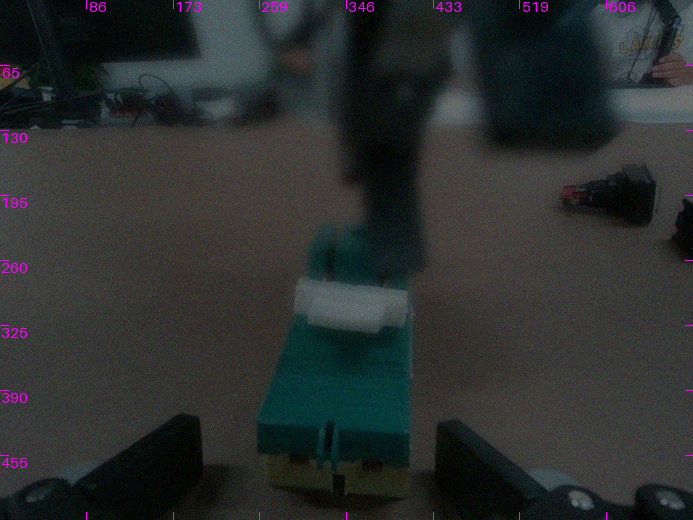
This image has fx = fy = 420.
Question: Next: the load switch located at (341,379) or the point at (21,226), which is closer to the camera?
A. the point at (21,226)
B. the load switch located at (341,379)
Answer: B

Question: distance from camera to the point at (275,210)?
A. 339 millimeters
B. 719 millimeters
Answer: A

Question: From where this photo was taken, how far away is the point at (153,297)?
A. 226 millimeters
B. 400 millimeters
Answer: A

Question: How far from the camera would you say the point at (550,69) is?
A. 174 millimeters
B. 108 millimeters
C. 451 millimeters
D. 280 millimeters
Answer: B

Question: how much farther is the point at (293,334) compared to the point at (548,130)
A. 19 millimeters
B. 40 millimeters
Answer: B

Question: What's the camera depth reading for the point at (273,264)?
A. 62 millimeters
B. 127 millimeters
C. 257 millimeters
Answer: C

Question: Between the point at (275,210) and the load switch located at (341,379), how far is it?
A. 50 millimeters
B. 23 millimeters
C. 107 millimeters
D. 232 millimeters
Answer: D

